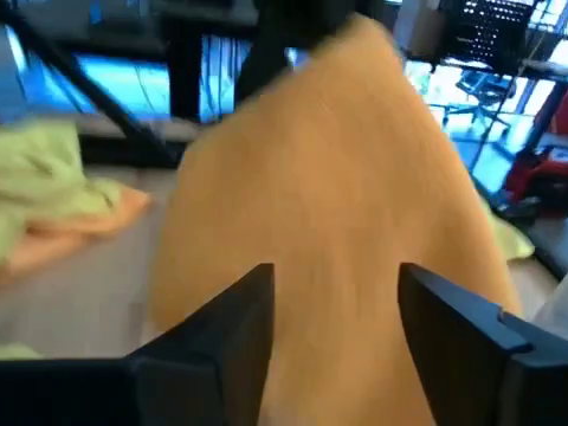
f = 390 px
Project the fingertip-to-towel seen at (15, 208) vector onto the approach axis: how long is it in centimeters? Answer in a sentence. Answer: The towel seen at (15, 208) is 24.8 centimeters ahead.
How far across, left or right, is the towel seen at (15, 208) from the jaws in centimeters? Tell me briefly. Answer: For the towel seen at (15, 208): 28.9 centimeters left.
